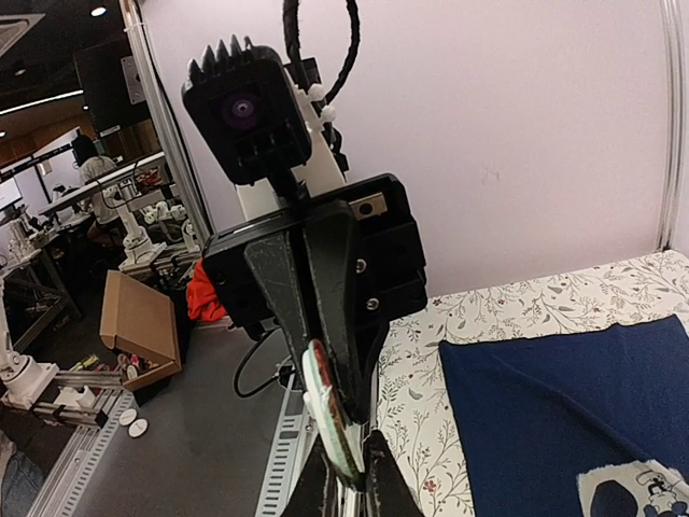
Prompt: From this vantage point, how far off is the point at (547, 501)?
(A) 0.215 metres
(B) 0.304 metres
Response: (B)

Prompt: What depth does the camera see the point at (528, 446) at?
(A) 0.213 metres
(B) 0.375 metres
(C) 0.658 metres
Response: (B)

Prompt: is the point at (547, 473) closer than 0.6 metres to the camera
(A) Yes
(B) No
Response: (A)

